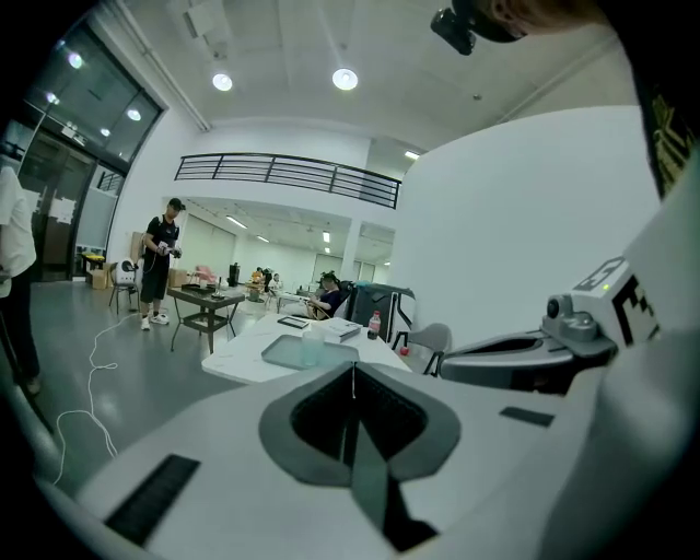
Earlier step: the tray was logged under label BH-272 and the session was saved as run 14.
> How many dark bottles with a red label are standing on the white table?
There is one bottle with a red label on the table.
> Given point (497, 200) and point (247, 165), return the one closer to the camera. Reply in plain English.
Checking point (497, 200) against point (247, 165), the one with less depth is point (497, 200).
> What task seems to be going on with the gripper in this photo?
Handling tabletop items with a gripper
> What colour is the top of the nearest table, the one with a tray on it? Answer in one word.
White
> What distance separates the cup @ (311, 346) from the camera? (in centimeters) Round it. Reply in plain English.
The scene depth at the cup @ (311, 346) is 51 cm.
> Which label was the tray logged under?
Label BH-272
